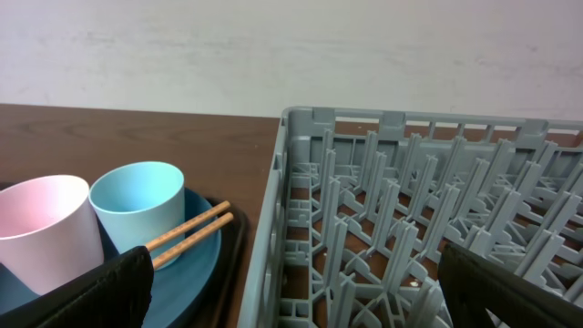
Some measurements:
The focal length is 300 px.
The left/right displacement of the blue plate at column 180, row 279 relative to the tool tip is 10cm to the left.
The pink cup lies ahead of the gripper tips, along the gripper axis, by 10cm.
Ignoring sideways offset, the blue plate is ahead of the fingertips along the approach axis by 13cm.
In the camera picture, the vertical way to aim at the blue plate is down.
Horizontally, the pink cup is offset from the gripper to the left.
